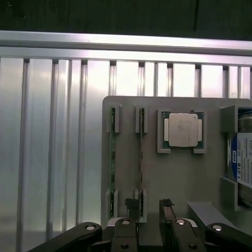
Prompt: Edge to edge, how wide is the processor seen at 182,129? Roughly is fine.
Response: 5 cm

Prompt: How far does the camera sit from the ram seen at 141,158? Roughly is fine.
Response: 27 cm

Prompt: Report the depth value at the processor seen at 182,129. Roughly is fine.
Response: 27 cm

